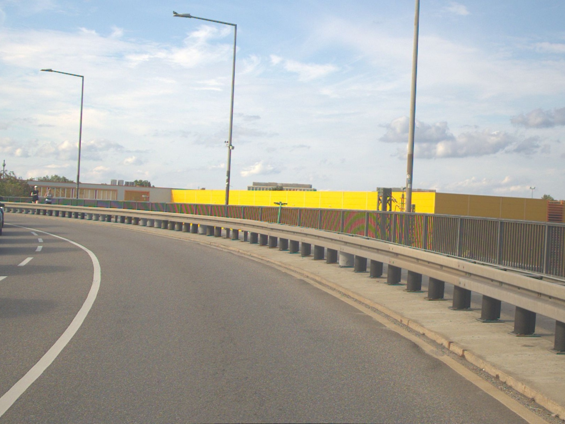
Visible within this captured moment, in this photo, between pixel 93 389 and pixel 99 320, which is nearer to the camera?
pixel 93 389

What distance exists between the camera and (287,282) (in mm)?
20385

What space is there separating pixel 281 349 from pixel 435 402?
3.10 metres

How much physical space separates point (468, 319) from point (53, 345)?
16.0ft

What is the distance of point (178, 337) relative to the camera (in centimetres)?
1266

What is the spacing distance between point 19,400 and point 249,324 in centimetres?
539

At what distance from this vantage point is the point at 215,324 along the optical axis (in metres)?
13.7

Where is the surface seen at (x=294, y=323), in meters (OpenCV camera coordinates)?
(0.14, 1.29, 14.13)

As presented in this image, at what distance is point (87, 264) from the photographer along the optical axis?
24668mm

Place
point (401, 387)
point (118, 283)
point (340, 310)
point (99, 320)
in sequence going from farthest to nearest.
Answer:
point (118, 283)
point (340, 310)
point (99, 320)
point (401, 387)

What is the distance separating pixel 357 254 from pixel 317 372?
40.5ft

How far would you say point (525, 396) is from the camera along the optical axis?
359 inches

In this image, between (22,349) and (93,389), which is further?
(22,349)

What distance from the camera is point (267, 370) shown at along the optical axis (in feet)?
33.9

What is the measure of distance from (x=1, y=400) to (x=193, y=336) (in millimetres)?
4132

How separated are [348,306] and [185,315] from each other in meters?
2.50

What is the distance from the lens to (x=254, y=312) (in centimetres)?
1531

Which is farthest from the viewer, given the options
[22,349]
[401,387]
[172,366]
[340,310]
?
[340,310]

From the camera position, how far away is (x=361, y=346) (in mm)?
12134

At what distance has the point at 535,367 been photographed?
401 inches

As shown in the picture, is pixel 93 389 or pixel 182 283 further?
pixel 182 283

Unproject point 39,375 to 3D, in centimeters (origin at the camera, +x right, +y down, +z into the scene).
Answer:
(-199, 133, 992)

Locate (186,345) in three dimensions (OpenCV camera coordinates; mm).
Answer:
(-949, 1315, 12017)
